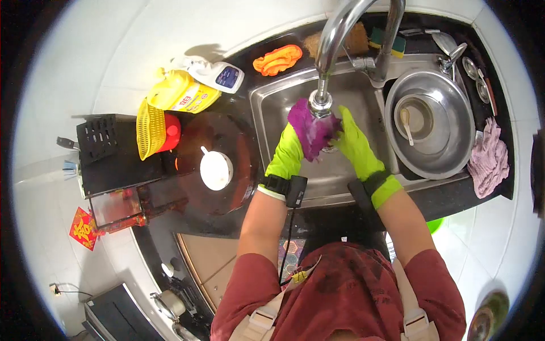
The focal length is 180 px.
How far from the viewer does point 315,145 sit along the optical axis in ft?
1.33

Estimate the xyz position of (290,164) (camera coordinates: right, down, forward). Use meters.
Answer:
(0.025, -0.020, 0.394)

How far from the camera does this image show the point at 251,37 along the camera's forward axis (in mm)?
367

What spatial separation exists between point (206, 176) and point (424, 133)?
2.349 feet

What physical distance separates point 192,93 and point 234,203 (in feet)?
1.22

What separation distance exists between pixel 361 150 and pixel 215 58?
488mm

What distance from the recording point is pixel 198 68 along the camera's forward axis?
35.0 cm

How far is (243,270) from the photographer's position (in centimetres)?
27.2

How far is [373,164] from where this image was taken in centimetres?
35.2

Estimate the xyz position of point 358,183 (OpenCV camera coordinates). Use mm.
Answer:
(186, 24, 380)

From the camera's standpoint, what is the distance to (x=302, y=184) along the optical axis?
1.206 ft

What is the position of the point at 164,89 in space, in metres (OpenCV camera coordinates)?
(-0.323, -0.236, 0.371)

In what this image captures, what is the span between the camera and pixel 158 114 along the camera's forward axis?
493mm

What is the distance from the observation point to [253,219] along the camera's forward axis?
0.35 m

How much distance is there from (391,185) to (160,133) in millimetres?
696

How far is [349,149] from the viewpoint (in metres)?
0.40
